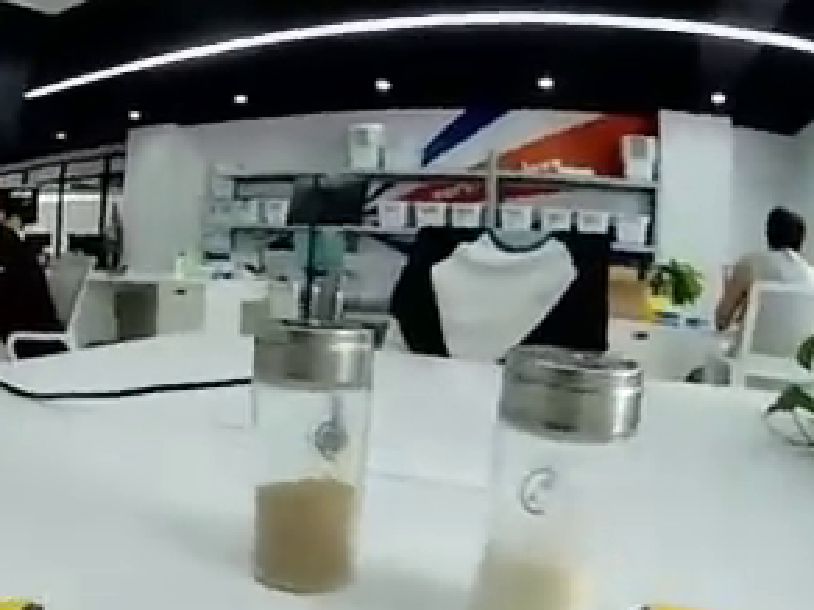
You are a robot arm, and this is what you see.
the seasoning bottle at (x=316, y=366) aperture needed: 4.5 cm
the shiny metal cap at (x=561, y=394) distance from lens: 18.6 cm
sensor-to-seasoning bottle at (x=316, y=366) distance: 24.3 cm
